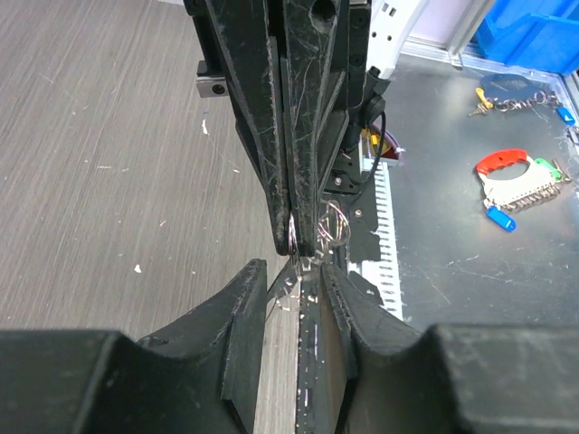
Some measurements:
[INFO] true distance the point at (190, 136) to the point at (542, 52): 717 mm
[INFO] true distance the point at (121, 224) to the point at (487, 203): 521 mm
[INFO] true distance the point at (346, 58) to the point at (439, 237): 441 mm
